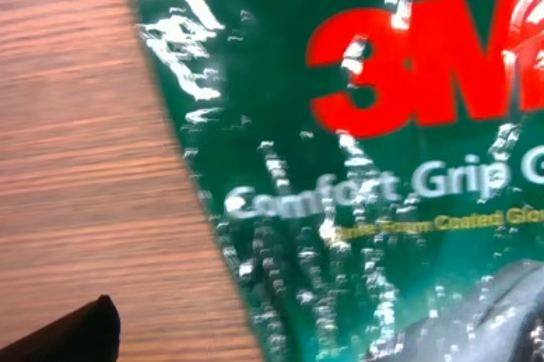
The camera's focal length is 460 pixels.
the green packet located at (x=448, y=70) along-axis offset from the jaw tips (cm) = 4
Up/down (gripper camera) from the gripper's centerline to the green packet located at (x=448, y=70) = up
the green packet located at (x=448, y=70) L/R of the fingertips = right
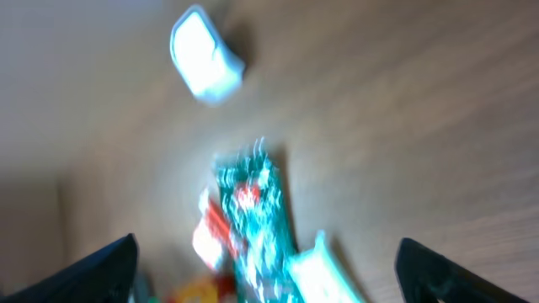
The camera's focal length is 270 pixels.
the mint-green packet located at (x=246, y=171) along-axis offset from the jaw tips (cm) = 35
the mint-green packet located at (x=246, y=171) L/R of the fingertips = left
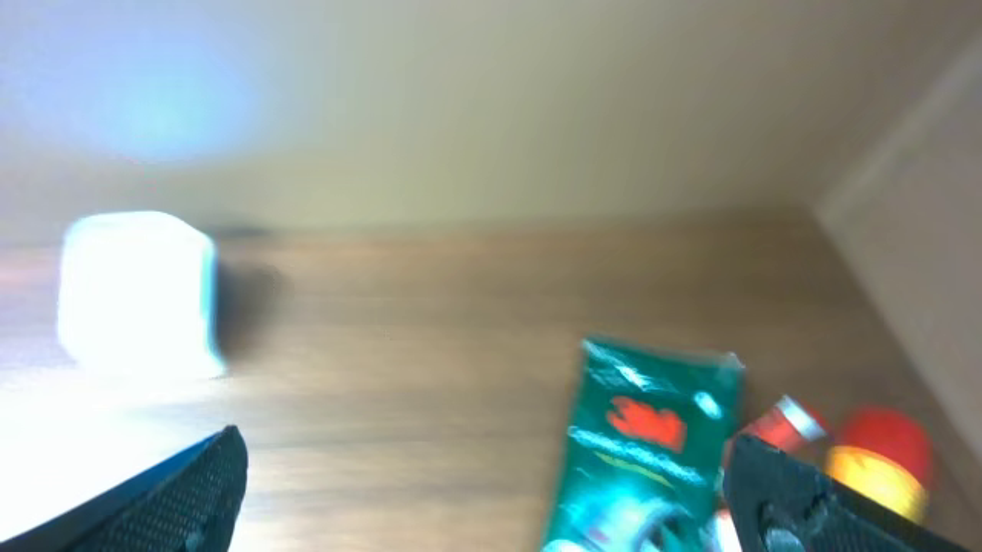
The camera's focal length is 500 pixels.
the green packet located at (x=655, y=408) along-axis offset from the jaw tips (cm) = 29
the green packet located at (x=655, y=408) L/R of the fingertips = right
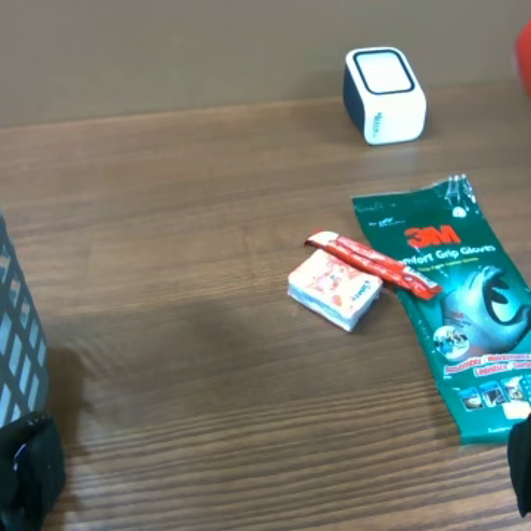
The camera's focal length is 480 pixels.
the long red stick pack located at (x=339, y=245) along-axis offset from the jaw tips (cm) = 38
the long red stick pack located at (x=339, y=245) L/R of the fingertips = right
